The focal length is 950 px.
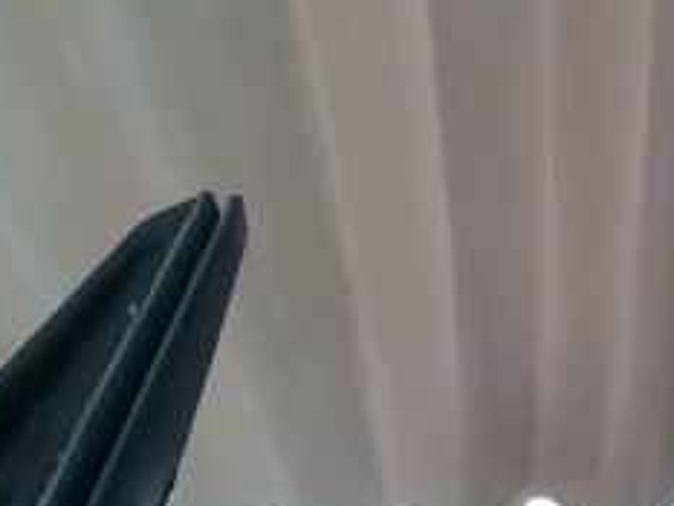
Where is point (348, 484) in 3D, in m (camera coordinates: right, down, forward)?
(0.017, 0.285, 1.187)

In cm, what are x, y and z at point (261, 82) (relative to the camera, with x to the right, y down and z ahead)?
(-6.1, -14.6, 84.2)

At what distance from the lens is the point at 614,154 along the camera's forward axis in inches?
31.69

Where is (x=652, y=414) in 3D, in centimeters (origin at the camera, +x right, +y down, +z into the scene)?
(34.2, 17.7, 99.7)

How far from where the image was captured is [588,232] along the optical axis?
88.6 centimetres

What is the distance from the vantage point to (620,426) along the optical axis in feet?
3.281

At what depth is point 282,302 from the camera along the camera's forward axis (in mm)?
990

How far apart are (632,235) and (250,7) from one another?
0.384 metres

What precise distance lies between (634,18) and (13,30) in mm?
508

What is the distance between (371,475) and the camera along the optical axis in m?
1.193

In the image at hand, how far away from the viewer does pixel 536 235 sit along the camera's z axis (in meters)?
0.918

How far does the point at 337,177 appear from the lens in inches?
35.89

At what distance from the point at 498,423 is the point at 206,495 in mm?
390

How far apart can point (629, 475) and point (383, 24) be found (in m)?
0.600

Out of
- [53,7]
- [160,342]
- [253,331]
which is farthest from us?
[253,331]

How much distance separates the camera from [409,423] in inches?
42.73

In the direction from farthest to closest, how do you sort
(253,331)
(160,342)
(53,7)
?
(253,331)
(53,7)
(160,342)

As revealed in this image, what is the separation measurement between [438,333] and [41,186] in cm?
39.5

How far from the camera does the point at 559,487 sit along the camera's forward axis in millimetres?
1143

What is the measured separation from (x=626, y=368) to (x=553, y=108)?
0.291 m

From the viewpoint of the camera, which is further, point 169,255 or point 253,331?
point 253,331

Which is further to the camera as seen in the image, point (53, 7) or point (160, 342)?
point (53, 7)

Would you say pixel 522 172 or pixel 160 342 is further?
pixel 522 172
